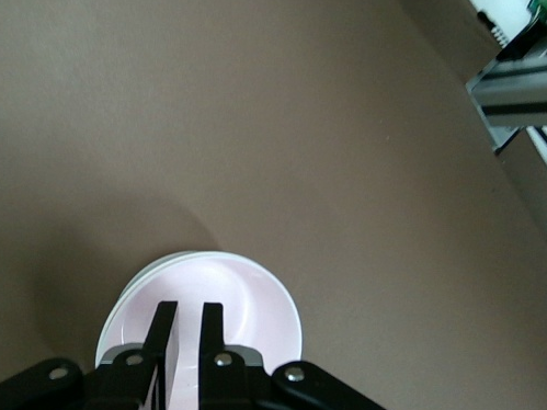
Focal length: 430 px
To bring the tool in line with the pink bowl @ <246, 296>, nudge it right.
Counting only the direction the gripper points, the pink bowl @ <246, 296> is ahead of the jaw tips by 103 millimetres.
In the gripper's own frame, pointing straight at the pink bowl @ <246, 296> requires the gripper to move down.
